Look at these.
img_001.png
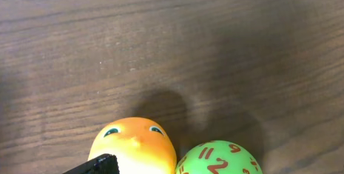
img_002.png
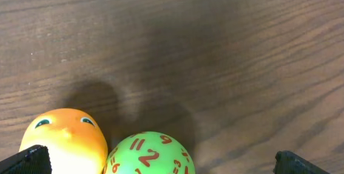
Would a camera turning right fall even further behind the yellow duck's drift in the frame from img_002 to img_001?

No.

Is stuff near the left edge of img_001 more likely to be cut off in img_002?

Yes.

